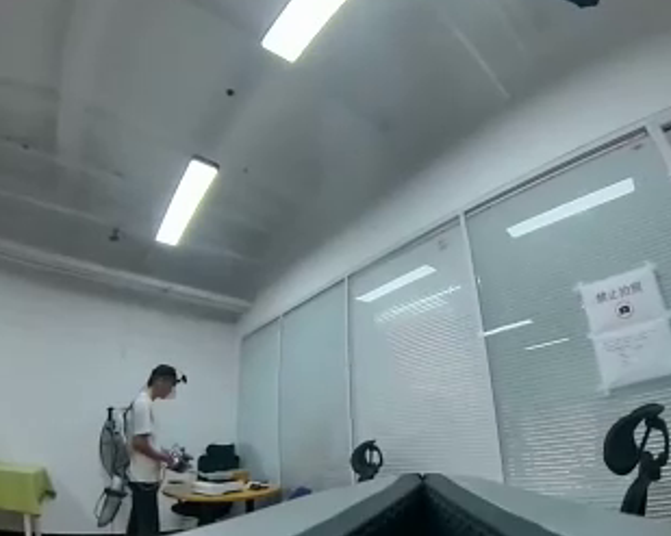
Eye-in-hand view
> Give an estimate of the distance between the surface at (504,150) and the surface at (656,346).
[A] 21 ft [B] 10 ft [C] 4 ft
C
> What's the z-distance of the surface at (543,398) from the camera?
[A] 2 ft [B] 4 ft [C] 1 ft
B
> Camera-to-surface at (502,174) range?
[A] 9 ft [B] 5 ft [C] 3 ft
B
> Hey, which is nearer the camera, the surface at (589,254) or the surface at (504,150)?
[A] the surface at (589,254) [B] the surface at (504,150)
A
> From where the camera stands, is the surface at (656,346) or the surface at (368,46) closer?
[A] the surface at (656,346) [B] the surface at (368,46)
A
